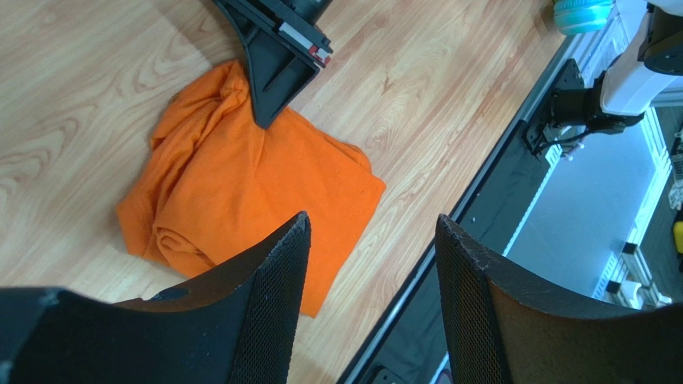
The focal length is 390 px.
Should you shift left or right to be lined up with the orange cloth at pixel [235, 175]? Reply in plain English.
That's left.
By how much should the gripper move forward to bring its tips level with the orange cloth? Reply in plain English.
The orange cloth: 141 millimeters.
